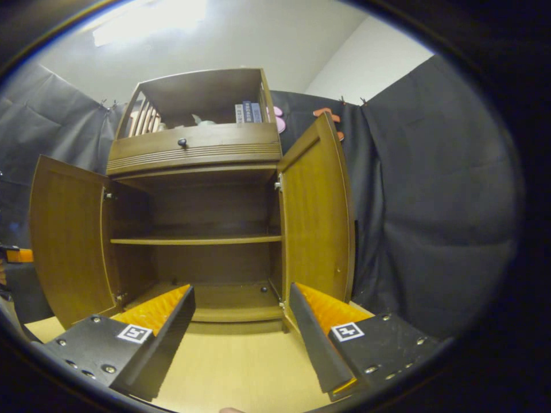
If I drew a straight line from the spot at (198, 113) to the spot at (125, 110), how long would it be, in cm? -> 47.5
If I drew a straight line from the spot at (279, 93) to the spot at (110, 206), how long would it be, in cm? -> 117.7
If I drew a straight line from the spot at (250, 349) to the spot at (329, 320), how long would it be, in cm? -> 50.8
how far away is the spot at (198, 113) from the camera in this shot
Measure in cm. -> 85.6
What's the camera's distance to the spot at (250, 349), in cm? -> 39.0
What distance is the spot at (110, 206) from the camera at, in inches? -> 15.8
